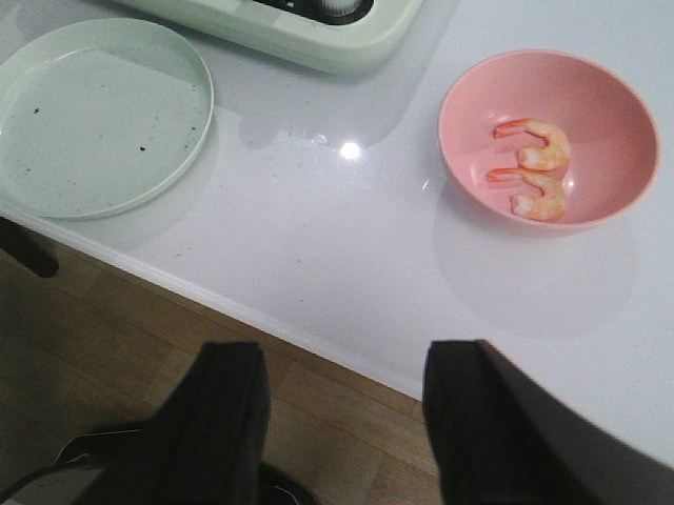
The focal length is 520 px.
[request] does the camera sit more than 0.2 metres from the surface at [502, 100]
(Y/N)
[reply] Y.
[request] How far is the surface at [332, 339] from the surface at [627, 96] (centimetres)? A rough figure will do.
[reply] Around 25 centimetres, point to point.
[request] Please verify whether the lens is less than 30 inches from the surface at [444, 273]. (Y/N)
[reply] Y.
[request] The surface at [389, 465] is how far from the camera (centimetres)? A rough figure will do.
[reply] The depth is 104 centimetres.
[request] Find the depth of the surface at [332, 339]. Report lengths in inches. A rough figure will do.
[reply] It's roughly 13 inches from the lens.
